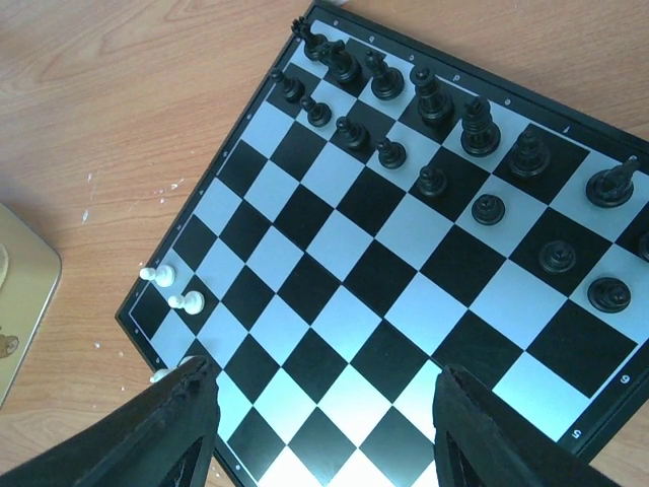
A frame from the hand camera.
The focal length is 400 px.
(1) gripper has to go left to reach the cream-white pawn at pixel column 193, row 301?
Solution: yes
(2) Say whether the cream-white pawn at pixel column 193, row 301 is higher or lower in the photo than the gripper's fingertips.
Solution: In the photo, the cream-white pawn at pixel column 193, row 301 appears higher than the gripper's fingertips.
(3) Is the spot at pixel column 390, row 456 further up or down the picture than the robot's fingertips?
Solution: In the picture, the spot at pixel column 390, row 456 appears further down.
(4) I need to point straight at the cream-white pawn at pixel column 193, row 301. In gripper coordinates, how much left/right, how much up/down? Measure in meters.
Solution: It's 0.092 m to the left and 0.088 m down in the gripper's frame.
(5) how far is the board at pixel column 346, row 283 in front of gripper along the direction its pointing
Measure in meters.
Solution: Looks like 0.123 m.
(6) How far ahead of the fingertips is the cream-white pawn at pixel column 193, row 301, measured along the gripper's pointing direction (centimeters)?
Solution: About 14.8 cm.
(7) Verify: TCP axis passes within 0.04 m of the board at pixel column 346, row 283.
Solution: no
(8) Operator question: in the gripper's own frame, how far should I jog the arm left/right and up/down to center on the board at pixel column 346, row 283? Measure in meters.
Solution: The alignment correction needed for the board at pixel column 346, row 283 in the gripper's own frame is 0.010 m to the right and 0.055 m down.
